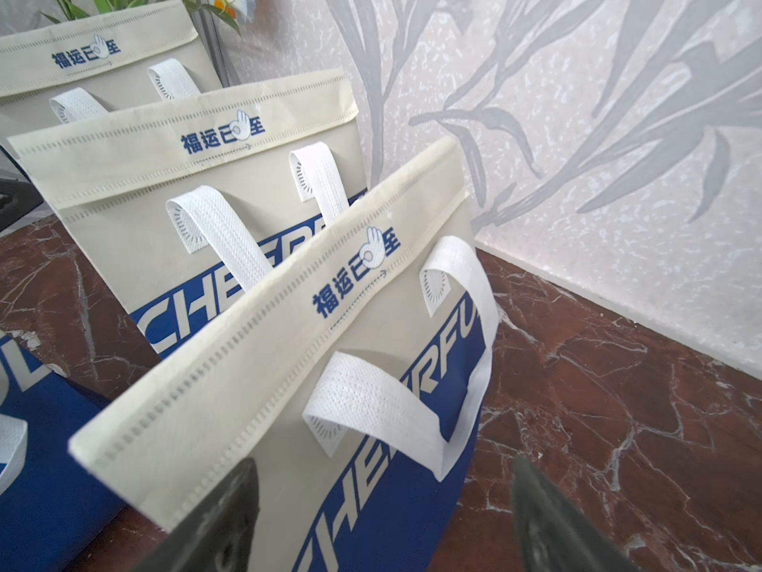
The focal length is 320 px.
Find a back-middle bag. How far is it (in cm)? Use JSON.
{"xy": [200, 163], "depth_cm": 19.8}
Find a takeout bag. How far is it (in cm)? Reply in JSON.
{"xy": [64, 72], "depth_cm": 27.3}
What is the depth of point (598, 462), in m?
0.328
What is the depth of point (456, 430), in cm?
22.2
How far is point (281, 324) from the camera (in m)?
0.110
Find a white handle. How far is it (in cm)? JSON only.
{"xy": [359, 398], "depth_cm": 12.9}
